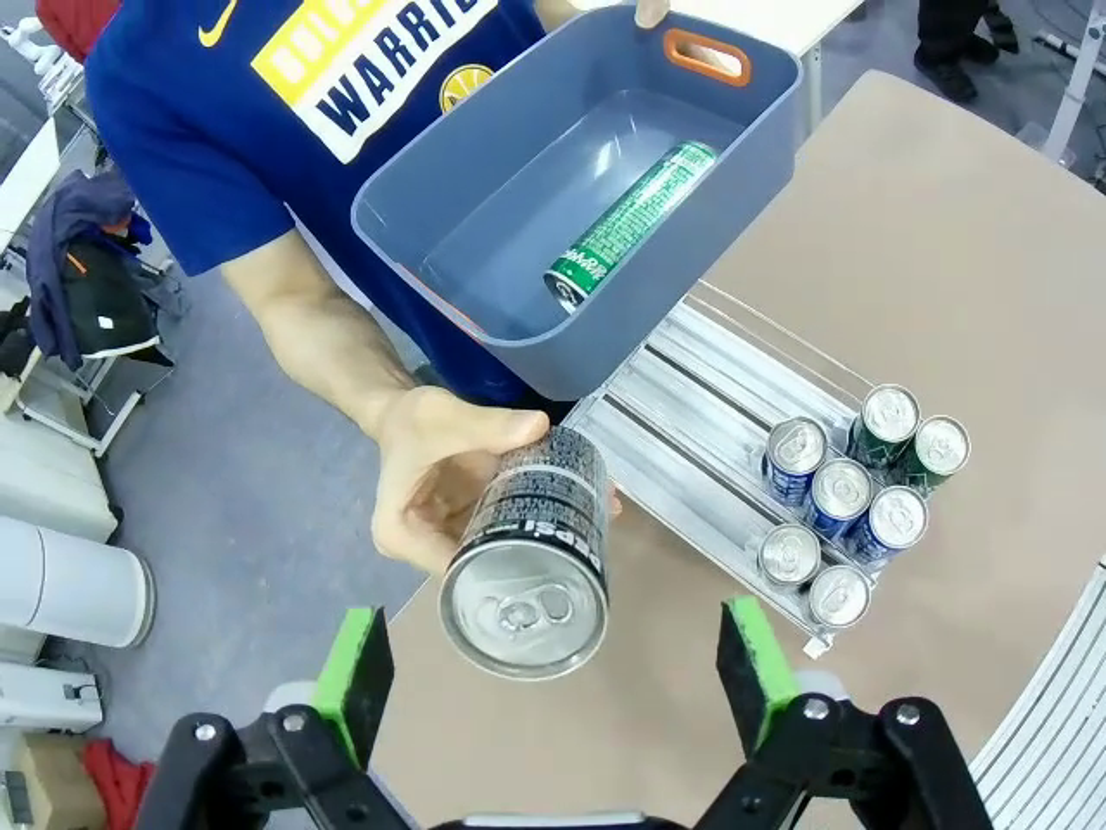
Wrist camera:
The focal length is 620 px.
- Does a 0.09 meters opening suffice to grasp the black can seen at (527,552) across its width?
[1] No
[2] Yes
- 2
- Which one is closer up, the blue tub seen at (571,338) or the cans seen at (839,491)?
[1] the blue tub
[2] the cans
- 1
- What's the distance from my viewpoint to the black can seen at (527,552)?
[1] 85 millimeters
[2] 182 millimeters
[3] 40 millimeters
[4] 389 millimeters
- 2
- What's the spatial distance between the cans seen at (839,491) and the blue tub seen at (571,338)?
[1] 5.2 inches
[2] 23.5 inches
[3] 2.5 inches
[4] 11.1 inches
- 4
